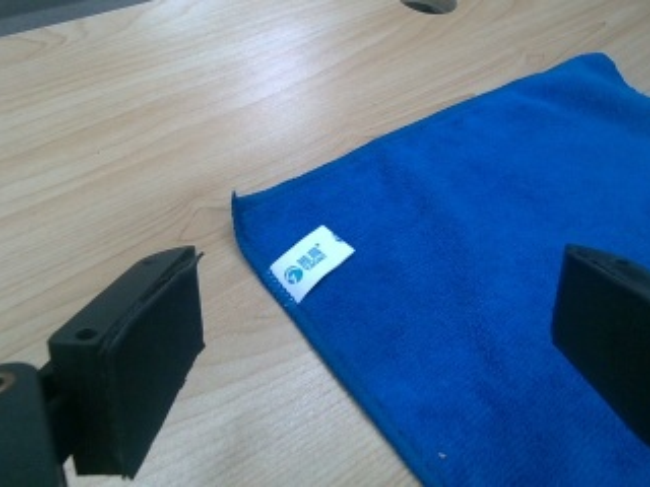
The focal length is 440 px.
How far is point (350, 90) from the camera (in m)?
0.269
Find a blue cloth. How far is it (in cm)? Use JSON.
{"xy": [563, 161], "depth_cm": 25.2}
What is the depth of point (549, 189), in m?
0.238
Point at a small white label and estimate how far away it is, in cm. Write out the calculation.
Pixel: (321, 250)
Endpoints: (296, 245), (324, 275)
Span in the image = sqrt((324 - 296)^2 + (275 - 245)^2) = 41 px
Real span ≈ 1.9 cm
Distance from the camera = focal length * real span / span in the image = 440 * 1.9 / 41 = 20.4 cm
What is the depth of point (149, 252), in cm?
19.0
